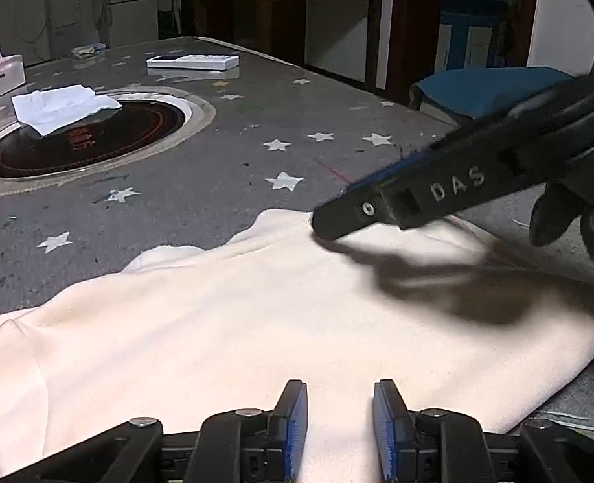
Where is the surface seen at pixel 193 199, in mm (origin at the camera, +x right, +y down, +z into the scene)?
(-72, -30, 331)

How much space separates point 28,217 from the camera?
1.038ft

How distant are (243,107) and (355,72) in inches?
97.37

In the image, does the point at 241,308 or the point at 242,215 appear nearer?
the point at 241,308

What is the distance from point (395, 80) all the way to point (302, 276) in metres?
2.580

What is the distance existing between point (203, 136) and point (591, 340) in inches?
14.53

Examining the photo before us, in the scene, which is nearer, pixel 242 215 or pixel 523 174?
pixel 523 174

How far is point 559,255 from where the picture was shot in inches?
10.06

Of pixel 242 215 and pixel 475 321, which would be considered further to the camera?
pixel 242 215

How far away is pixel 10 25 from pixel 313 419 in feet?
16.428

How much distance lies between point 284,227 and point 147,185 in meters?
0.148

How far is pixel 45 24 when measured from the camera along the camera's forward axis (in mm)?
3897

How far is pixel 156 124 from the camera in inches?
19.11

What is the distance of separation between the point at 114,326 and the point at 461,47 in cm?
332.7

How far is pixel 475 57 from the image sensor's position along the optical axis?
10.264 ft

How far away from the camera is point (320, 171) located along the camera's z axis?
1.216 feet

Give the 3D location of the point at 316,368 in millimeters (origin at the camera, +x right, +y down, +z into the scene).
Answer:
(7, 46, 169)

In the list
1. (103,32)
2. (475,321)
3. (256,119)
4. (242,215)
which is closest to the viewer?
(475,321)

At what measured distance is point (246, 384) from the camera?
163 millimetres

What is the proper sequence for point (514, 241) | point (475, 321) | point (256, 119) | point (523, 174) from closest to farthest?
point (523, 174)
point (475, 321)
point (514, 241)
point (256, 119)

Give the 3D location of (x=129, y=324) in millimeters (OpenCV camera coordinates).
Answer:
(-69, 33, 188)

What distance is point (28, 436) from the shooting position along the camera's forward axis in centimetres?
14.1

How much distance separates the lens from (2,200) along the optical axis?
343 millimetres
